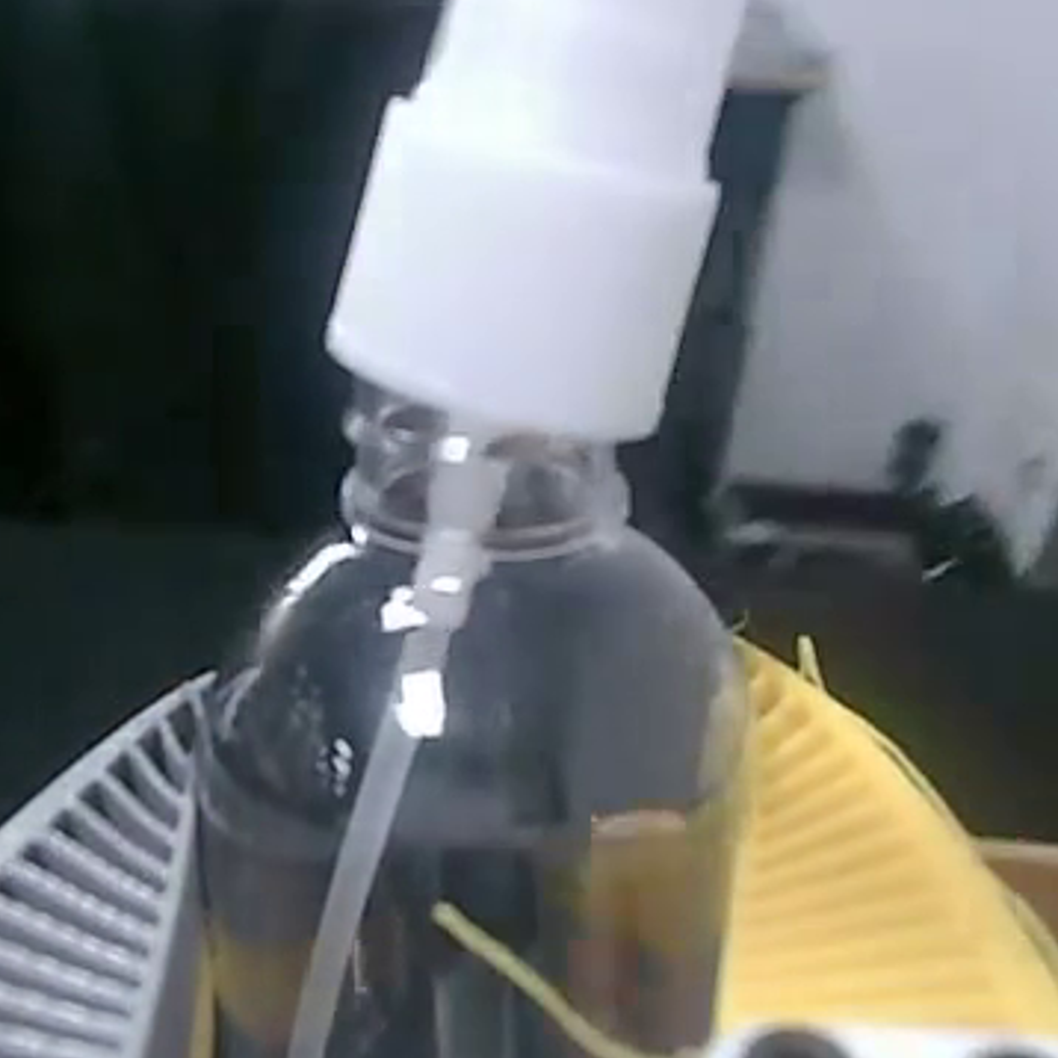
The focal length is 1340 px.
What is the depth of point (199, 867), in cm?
10.1
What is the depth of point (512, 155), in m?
0.09
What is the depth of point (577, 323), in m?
0.09
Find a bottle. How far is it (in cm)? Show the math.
Position in the image: (571, 790)
Edge pixels: (202, 783), (737, 783)
Span in the image = 737 - 202 = 535 px
Real span: about 4.0 cm
Depth = focal length * real span / span in the image = 1340 * 4.0 / 535 = 10.0 cm
